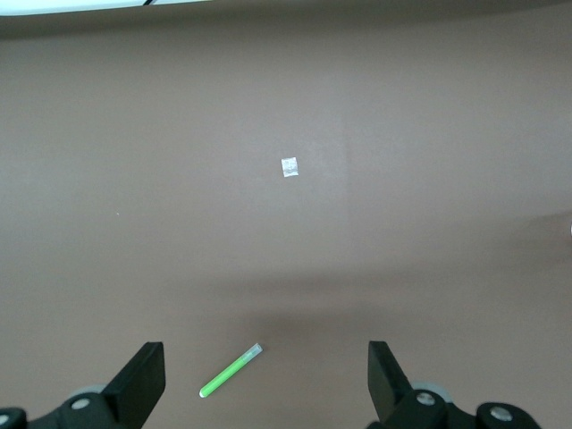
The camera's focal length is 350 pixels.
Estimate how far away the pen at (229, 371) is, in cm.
60.7
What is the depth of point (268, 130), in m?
0.566
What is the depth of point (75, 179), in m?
0.591
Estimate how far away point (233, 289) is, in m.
0.583
